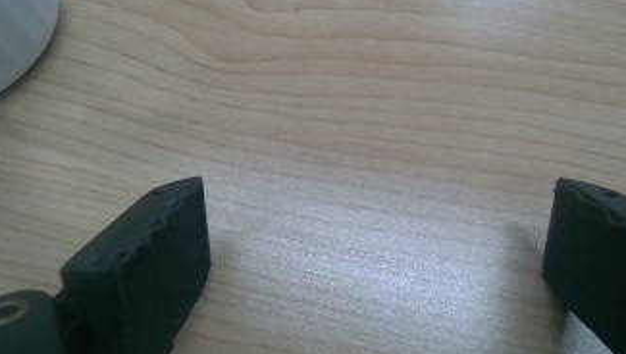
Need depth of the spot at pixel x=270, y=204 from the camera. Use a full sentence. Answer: The spot at pixel x=270, y=204 is at a depth of 11.3 cm.
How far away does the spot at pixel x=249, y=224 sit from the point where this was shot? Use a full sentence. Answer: The spot at pixel x=249, y=224 has a depth from the camera of 11.1 cm.
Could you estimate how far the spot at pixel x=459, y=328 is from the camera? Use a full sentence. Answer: The distance between the lens and the spot at pixel x=459, y=328 is 9.6 cm.
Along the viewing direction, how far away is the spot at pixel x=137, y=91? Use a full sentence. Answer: The distance from the camera to the spot at pixel x=137, y=91 is 13.4 cm.
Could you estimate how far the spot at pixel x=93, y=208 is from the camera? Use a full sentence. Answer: From the viewpoint of this photo, the spot at pixel x=93, y=208 is 11.6 cm away.
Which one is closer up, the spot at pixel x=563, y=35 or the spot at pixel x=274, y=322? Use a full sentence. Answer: From the camera's viewpoint, the closer of the spot at pixel x=563, y=35 and the spot at pixel x=274, y=322 is the spot at pixel x=274, y=322.
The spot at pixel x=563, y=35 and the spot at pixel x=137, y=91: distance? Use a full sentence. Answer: A string stretched from the spot at pixel x=563, y=35 to the spot at pixel x=137, y=91 would measure 14.0 cm.
